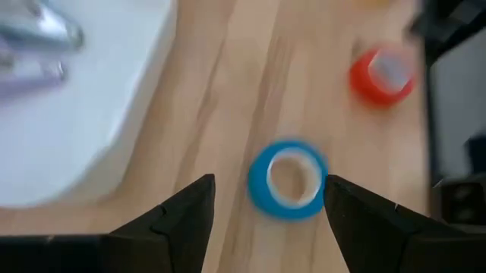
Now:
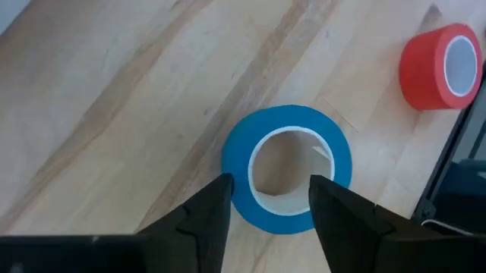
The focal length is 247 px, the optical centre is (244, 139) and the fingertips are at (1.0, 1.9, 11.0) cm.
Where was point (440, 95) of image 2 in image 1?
[387, 93]
